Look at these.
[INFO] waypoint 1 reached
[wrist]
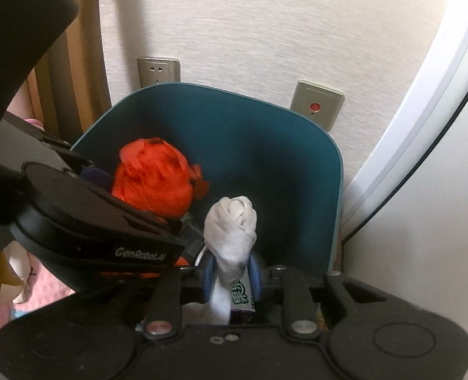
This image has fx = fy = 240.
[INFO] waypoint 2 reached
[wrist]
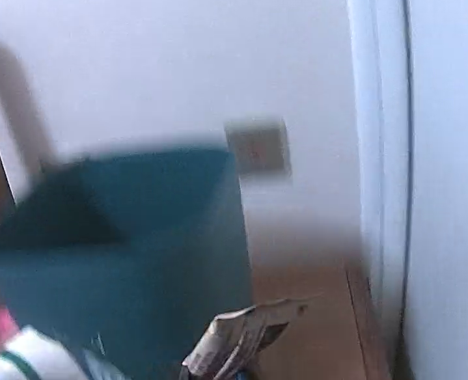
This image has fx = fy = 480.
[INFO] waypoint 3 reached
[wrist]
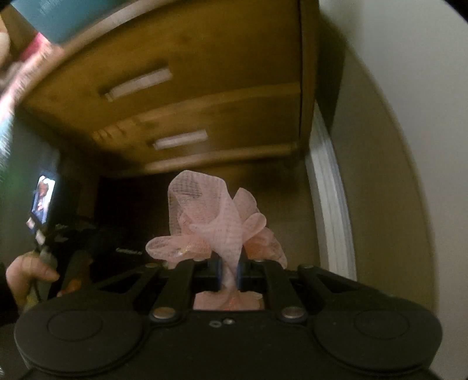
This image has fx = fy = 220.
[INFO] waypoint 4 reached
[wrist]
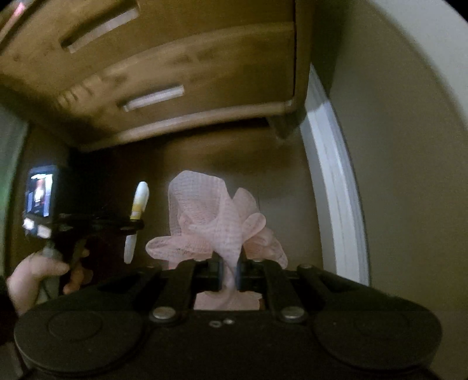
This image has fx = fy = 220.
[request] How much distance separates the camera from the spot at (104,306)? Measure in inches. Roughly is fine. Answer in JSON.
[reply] {"answer_in": 2}
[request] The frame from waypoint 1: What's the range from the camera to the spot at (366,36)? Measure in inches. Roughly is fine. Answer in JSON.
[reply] {"answer_in": 11}
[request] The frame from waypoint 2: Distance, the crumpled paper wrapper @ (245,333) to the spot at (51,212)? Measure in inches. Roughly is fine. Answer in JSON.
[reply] {"answer_in": 17}
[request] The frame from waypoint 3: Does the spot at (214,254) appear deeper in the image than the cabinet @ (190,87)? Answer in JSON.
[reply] {"answer": false}
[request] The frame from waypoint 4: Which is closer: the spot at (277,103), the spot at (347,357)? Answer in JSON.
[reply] {"answer": "spot at (347,357)"}
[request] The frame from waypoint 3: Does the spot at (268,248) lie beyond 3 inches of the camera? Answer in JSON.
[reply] {"answer": true}
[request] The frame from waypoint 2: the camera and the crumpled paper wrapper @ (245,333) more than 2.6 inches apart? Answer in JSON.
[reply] {"answer": true}
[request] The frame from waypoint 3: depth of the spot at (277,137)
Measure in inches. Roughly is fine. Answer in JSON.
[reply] {"answer_in": 17}
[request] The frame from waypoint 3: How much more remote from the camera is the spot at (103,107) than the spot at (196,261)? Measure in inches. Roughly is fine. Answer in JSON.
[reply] {"answer_in": 7}
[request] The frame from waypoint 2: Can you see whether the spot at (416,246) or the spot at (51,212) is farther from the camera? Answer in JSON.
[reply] {"answer": "spot at (416,246)"}
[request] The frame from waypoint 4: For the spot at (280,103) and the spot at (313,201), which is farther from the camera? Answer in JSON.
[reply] {"answer": "spot at (313,201)"}
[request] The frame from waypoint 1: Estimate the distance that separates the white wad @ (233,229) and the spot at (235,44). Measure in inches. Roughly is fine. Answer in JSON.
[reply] {"answer_in": 14}
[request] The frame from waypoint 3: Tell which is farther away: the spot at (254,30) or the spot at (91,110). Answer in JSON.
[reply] {"answer": "spot at (91,110)"}
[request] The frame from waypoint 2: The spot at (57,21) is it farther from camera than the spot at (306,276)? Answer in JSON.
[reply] {"answer": false}
